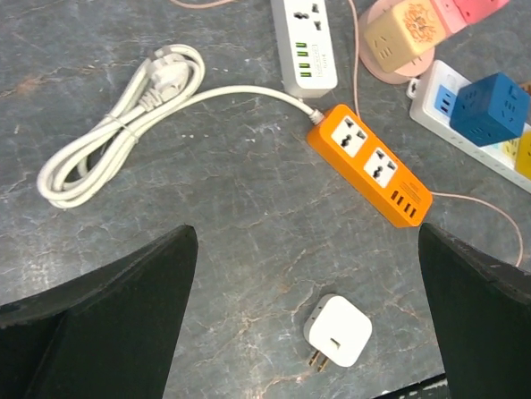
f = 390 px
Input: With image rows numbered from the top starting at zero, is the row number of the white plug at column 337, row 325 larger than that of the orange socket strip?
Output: yes
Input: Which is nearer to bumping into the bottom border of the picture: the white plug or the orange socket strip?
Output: the white plug
